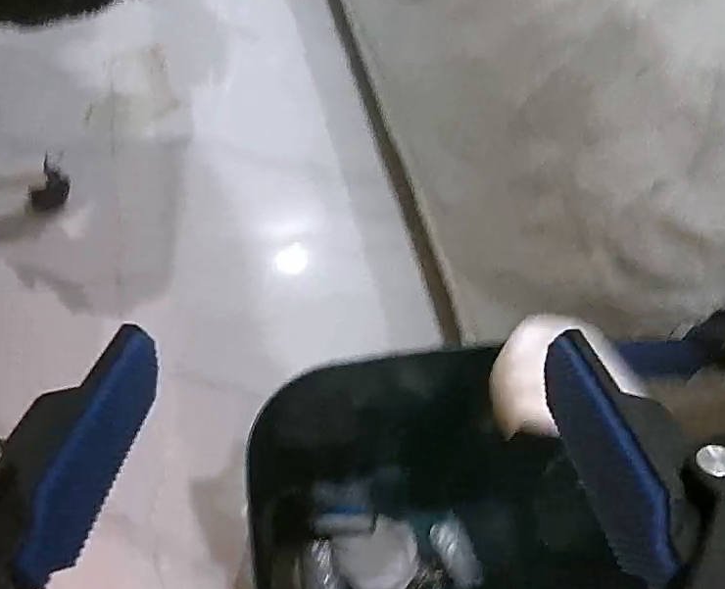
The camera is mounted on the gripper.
| shallower of the dark teal bin at (x=314, y=409) and the point at (x=446, y=76) | dark teal bin at (x=314, y=409) |
| distance camera to the pale grey bed at (x=598, y=17) (centimetres) | 34 |
| measured depth of the point at (x=398, y=330) (centimetres) | 63 |
| farther of the point at (x=232, y=310) and the point at (x=115, y=46) | point at (x=115, y=46) |
| distance from camera to the point at (x=82, y=149) (centimetres) | 65 |
| the point at (x=335, y=258) z distance from camera (centimetres) | 66 |
